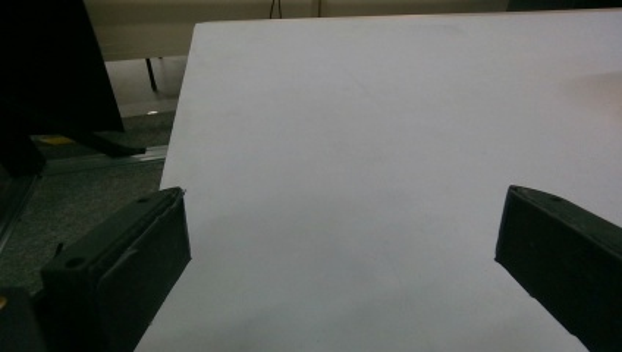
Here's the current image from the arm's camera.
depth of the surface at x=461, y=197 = 20.0 cm
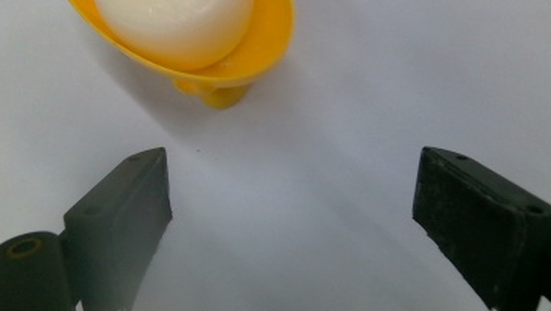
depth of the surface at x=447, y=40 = 17.9 cm
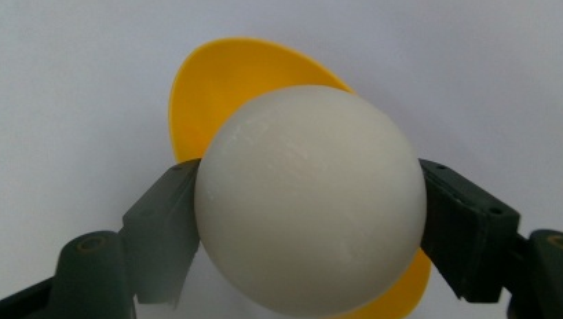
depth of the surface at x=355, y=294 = 7.5 cm
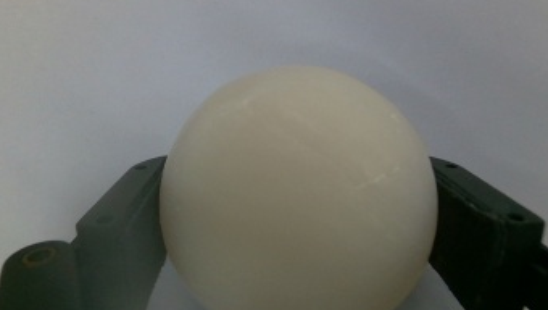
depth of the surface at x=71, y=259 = 6.1 cm
